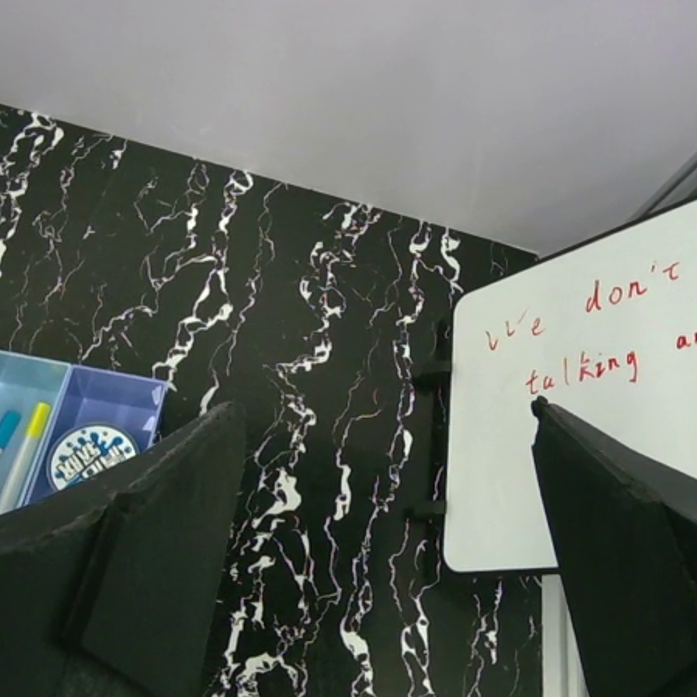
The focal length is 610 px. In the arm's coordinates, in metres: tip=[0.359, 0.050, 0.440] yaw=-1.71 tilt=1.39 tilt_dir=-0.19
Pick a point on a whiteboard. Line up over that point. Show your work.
Whiteboard: at (665, 410)
Spot straight below the gripper: (250, 603)
Offset right in the image ≈ 0.279 m
Offset up in the image ≈ 0.120 m
Image right, in the arm's axes = (cos(yaw), sin(yaw)) = (cos(-1.71), sin(-1.71)) = (-0.139, -0.990)
Image up, in the arm's axes = (-sin(yaw), cos(yaw)) = (0.990, -0.139)
Move = offset right * image right + offset up * image up = 0.279 * (-0.139, -0.990) + 0.120 * (0.990, -0.139) = (0.080, -0.293) m
Target = tip + move = (0.359, 0.050) + (0.080, -0.293) = (0.439, -0.243) m
Length of the move = sqrt(0.080^2 + (-0.293)^2) = 0.304 m
Lined up already (within 0.02 m)? 0.304 >= 0.02, so no
